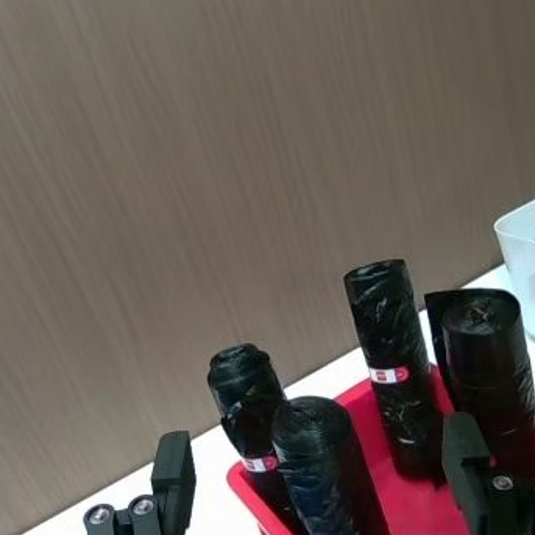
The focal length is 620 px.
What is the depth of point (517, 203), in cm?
74.3
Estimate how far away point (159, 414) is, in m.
0.58
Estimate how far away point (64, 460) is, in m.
0.55
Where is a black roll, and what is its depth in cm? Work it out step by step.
Pixel: (323, 467)
Edge pixels: (294, 502), (369, 475)
Span in pixels = √((369 - 294)² + (502 - 475)²) = 80 px
Physical span ≈ 4.1 cm
Depth = focal length × physical span / span in pixels = 620 × 4.1 / 80 = 31.8 cm
